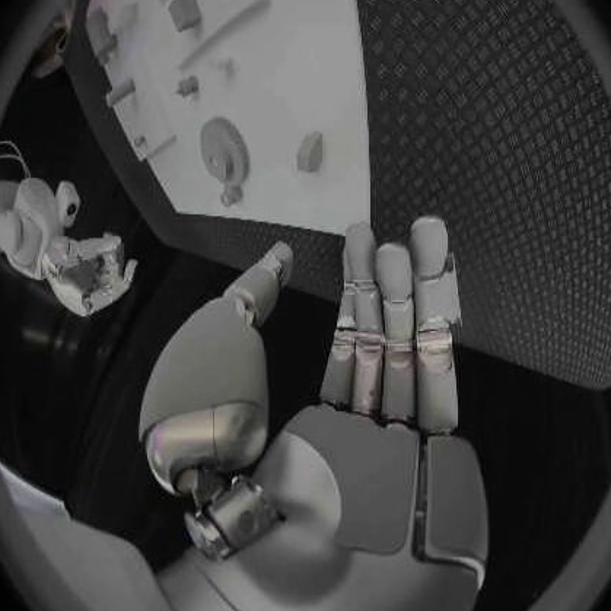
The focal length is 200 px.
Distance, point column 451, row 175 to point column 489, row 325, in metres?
about 0.153 metres
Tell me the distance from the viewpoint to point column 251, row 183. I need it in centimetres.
about 20.5 centimetres
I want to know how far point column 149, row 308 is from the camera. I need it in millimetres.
about 1099 millimetres
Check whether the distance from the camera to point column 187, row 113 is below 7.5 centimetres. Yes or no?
no
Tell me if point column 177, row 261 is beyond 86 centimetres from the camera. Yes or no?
yes
